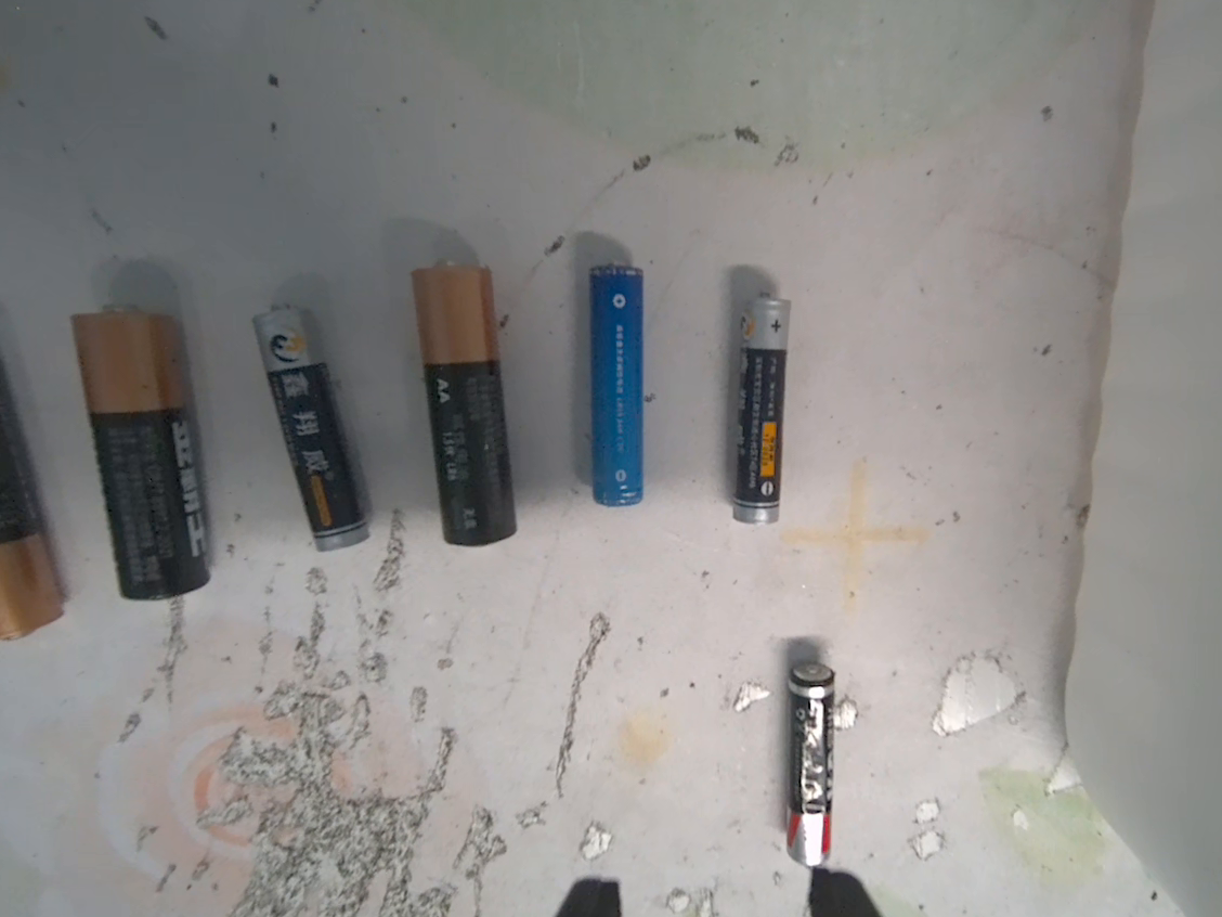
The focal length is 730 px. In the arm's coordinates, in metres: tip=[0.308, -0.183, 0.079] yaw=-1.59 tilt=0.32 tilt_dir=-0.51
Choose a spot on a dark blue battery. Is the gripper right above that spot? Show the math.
Dark blue battery: pixel (618, 284)
Where the gripper would land: (672, 641)
Offset right in the picture ~ -0.010 m
Offset up in the picture ~ 0.072 m
Picture right, in the arm's axes = (cos(yaw), sin(yaw)) = (cos(-1.59), sin(-1.59)) = (-0.019, -1.000)
Picture up, in the arm's axes = (-sin(yaw), cos(yaw)) = (1.000, -0.019)
Move = offset right * picture right + offset up * picture up = -0.010 * (-0.019, -1.000) + 0.072 * (1.000, -0.019) = (0.072, 0.009) m
Target = tip + move = (0.308, -0.183) + (0.072, 0.009) = (0.380, -0.174) m
Length of the move = sqrt(0.072**2 + 0.009**2) = 0.073 m
Lined up (within 0.02 m)? 0.073 >= 0.02, so no
